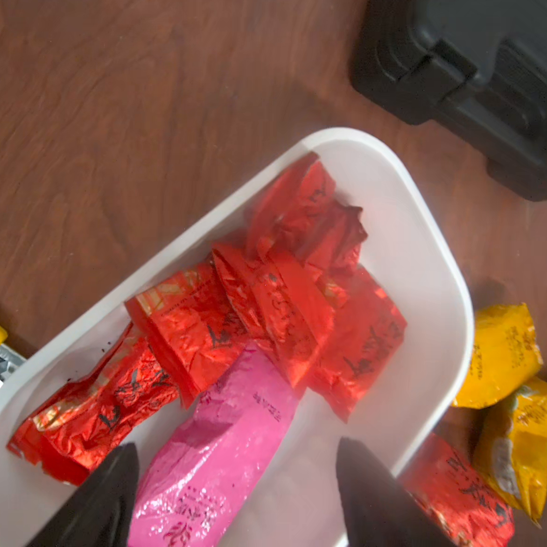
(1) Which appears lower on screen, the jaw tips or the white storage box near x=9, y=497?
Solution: The white storage box near x=9, y=497 is lower in the shot.
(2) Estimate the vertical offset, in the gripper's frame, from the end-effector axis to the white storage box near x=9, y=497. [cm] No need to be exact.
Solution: Move 5cm down.
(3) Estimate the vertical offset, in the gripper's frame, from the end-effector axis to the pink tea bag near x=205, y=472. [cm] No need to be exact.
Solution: Move 7cm down.
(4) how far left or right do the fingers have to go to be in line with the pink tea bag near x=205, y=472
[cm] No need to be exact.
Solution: Close to 2cm to the left.
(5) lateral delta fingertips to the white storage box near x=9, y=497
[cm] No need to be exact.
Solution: It's 10cm to the left.
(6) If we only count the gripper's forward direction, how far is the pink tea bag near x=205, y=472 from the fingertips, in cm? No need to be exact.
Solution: About 4cm.
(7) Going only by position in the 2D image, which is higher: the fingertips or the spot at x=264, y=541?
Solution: The fingertips are higher in the 2D image.
